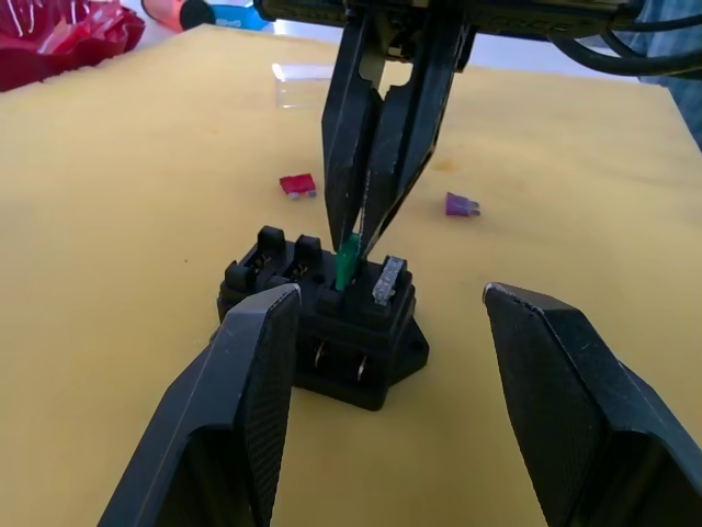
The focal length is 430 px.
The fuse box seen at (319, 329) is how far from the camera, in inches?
5.6

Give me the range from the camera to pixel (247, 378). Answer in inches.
2.4

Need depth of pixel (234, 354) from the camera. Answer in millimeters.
66

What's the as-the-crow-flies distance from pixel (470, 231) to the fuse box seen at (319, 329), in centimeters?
11.8

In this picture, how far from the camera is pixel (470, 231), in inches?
8.9

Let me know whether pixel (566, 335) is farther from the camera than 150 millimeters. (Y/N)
N

